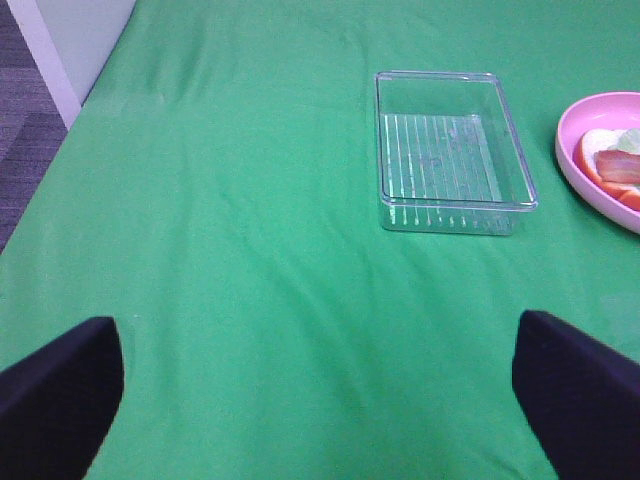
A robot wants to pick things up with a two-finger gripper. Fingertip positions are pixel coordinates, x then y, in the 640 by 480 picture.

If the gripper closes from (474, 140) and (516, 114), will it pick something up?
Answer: Yes

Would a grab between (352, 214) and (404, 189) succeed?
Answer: Yes

